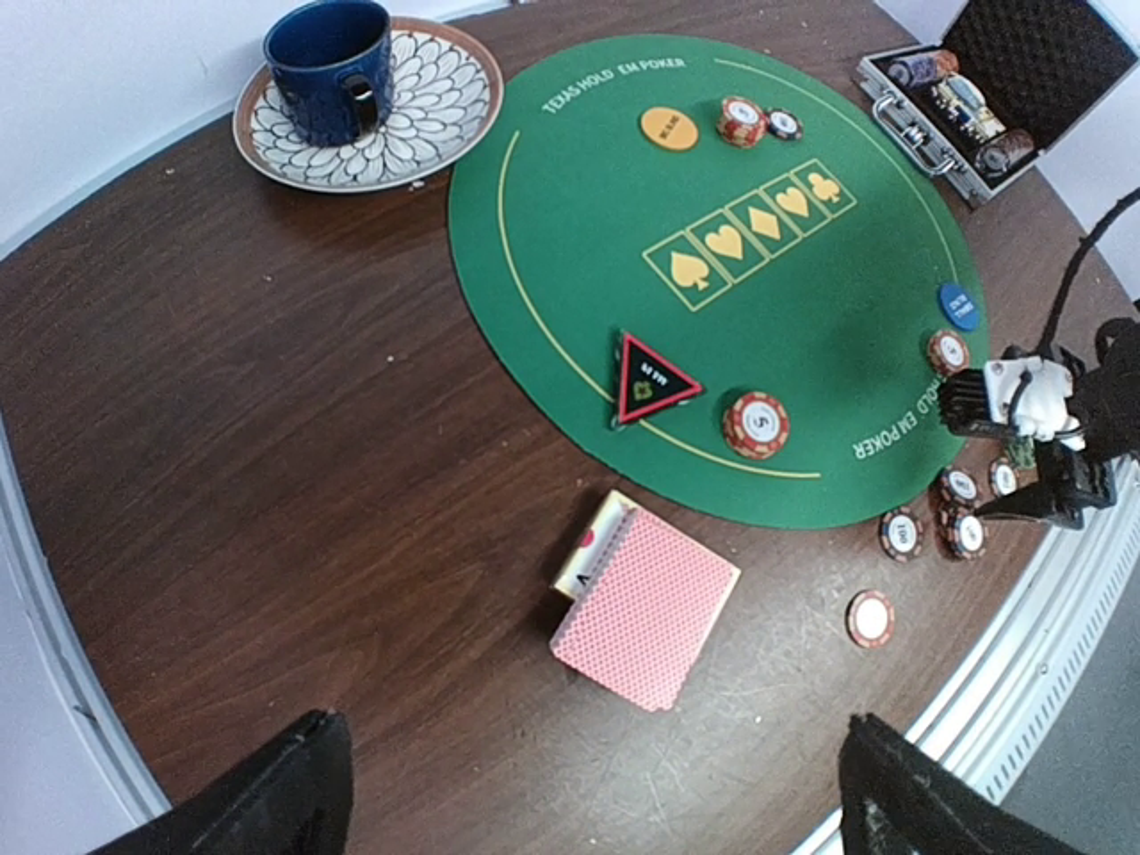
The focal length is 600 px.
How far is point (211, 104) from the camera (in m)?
0.387
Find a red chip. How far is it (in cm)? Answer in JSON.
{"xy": [756, 423], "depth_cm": 37.0}
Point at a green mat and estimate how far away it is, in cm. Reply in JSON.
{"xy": [588, 232], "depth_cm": 40.8}
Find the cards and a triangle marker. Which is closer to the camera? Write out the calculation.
Cards: at (645, 606), depth ~ 30.8 cm
Triangle marker: at (654, 378), depth ~ 37.3 cm
Comparison: 30.8 < 37.3
Answer: cards
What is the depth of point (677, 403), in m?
0.377
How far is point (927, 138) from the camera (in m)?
0.509
